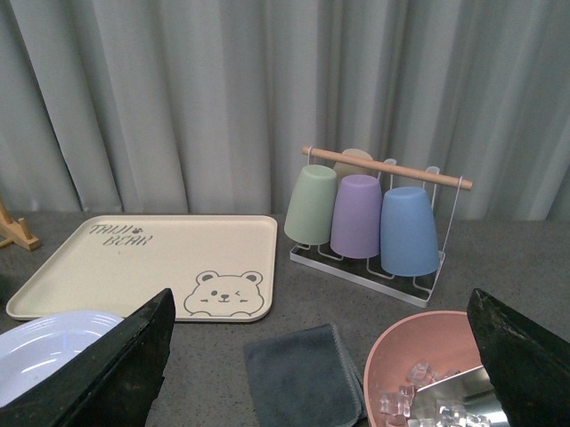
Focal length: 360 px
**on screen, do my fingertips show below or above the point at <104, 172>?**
In the image, the fingertips are below the point at <104, 172>.

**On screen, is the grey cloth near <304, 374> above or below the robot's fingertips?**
In the image, the grey cloth near <304, 374> is below the robot's fingertips.

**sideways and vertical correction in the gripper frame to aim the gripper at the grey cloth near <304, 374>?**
It's 1.3 centimetres to the right and 29.1 centimetres down in the gripper's frame.

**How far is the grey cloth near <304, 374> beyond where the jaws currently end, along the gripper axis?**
Something like 18.7 centimetres.

